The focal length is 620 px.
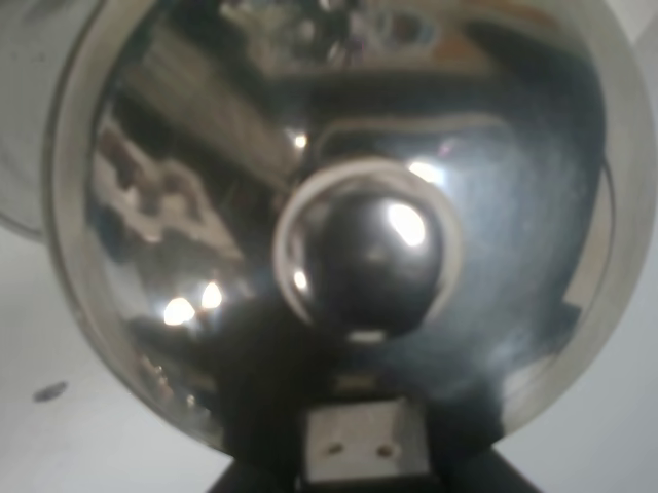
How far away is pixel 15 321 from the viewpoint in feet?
0.760

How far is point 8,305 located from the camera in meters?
0.225

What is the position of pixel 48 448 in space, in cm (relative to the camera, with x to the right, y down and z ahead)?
(-13.1, 9.2, 29.2)

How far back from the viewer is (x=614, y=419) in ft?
1.251

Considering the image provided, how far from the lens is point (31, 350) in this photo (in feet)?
0.807

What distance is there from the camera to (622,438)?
15.28 inches

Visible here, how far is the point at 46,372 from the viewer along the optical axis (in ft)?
0.849

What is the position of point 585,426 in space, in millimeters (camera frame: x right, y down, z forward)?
(152, 107, 379)

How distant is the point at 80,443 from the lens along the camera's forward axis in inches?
11.90

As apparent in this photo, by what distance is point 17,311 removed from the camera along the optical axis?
229 millimetres

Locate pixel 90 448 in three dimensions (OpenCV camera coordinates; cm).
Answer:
(-11.7, 9.7, 30.7)

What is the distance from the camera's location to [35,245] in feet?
0.702
